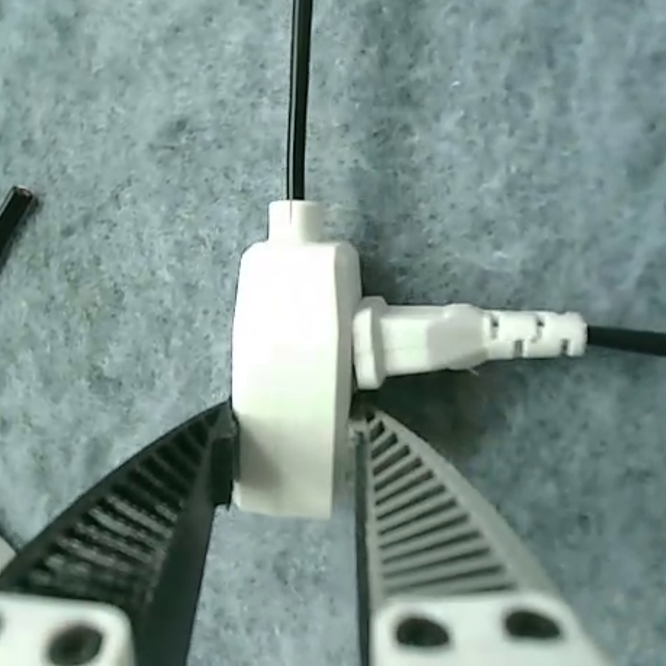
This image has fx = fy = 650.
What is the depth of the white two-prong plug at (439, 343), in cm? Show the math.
Real size ≈ 3.7 cm
Edges: (354, 343), (585, 343)
Size in pixels = 585 - 354 = 231 px
Distance from the camera = focal length × real size / size in pixels = 650 × 3.7 / 231 = 10.4 cm
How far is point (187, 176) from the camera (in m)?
0.14
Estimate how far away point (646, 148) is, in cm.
10.8
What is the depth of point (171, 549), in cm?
9.1
